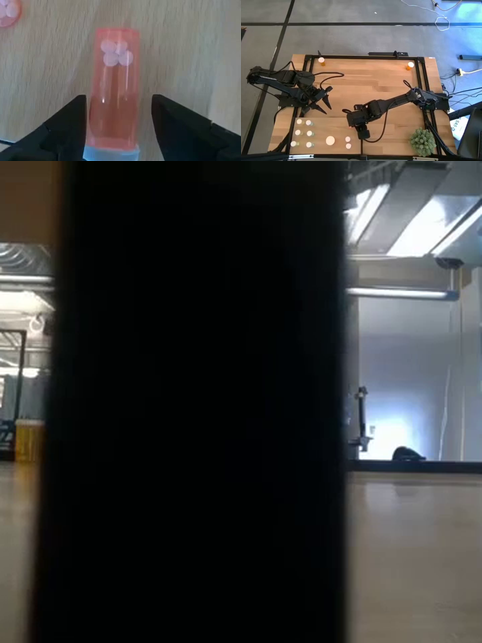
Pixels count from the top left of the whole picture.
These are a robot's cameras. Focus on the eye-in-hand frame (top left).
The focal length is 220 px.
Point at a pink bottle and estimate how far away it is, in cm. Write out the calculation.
Position in the image: (114, 88)
Edge pixels: (89, 97), (137, 97)
Span in the image = 137 - 89 = 48 px
True span ≈ 2.4 cm
Depth = focal length · true span / span in the image = 220 · 2.4 / 48 = 11.0 cm
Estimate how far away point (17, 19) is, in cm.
12.3
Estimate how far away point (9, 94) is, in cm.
12.2
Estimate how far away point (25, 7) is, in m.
0.12
